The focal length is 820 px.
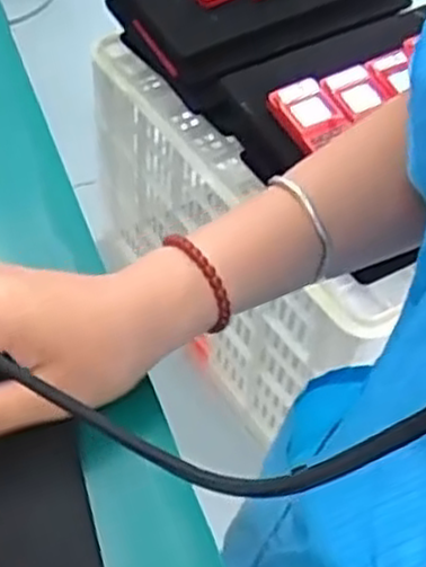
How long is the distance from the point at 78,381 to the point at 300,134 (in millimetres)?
561

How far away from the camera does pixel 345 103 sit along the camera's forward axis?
89.5 cm

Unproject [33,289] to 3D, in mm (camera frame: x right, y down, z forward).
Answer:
(-83, 3, 374)

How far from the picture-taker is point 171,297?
390 millimetres

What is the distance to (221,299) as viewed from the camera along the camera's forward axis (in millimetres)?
395

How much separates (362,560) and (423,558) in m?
0.035

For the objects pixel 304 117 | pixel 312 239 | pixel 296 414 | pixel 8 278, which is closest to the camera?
pixel 8 278

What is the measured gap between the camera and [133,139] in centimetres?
126.6

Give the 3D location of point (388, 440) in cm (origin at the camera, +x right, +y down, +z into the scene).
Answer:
(4.4, 4.0, 20.8)

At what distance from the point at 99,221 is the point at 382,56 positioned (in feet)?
2.437

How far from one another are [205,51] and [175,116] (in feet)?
0.380

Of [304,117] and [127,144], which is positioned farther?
[127,144]

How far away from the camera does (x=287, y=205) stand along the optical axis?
1.371ft

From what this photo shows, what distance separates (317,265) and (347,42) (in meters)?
0.626

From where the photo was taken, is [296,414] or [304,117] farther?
[304,117]

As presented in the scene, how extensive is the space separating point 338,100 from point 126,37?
0.363m

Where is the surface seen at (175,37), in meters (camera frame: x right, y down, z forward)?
(-0.046, -0.291, 0.991)

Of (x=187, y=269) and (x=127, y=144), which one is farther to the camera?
(x=127, y=144)

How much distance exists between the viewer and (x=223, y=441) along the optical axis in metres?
1.229

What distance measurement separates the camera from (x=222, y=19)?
0.997 meters

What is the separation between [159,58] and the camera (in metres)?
1.066

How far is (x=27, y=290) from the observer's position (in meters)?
0.373

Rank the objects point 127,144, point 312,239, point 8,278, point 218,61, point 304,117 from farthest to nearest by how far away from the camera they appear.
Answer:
point 127,144 > point 218,61 > point 304,117 > point 312,239 > point 8,278
